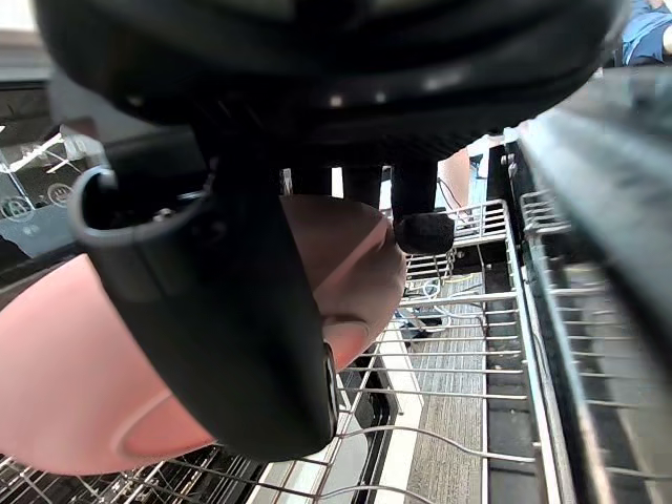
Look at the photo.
1. I want to know how far the pink bowl seen at column 72, row 391 is from the camera. (Unit: cm) Tell me briefly.
The camera is 8.3 cm from the pink bowl seen at column 72, row 391.
2. Which one is farther, camera-wise: the surface at column 350, row 286 or the surface at column 122, row 379? Tell me briefly.
The surface at column 350, row 286 lies farther out.
3. How much further from the camera does the surface at column 406, row 175 appear to be than the surface at column 397, row 151? (Unit: cm) Tell me briefly.
5.0 cm, approximately.
4. Estimate depth: the surface at column 181, row 438. (Unit: cm) Tell me briefly.
10.0 cm from the camera.
5. Could you check if the surface at column 382, row 284 is closer to the camera than 23 cm? (yes/no)
Yes.
6. How far is the surface at column 341, row 276 from where the picture was taken? (Unit: cm) Tell me briefly.
About 10.6 cm.
